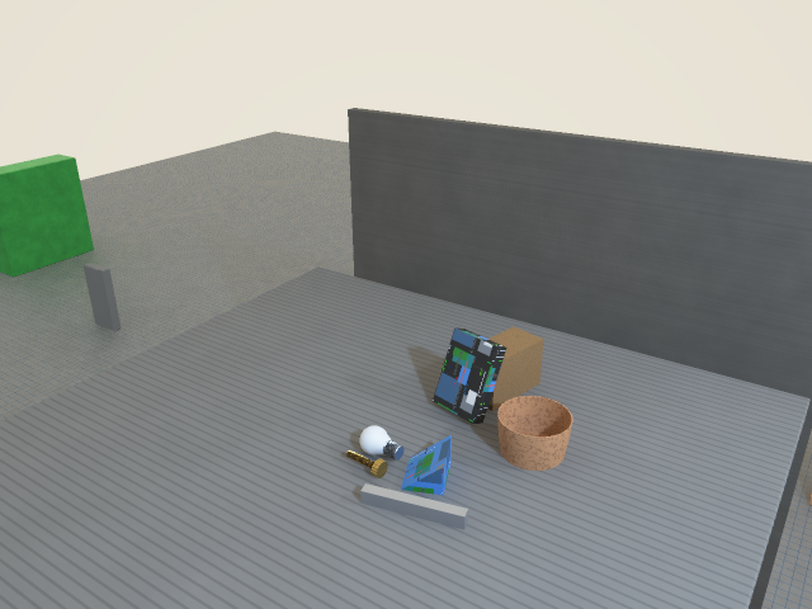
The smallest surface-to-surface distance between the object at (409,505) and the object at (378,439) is 2.0 in.
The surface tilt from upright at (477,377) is 22 degrees.
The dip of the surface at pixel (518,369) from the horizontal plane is 90 degrees.
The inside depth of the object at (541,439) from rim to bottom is 1.8 in.
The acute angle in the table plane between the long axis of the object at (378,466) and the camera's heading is 52 degrees.
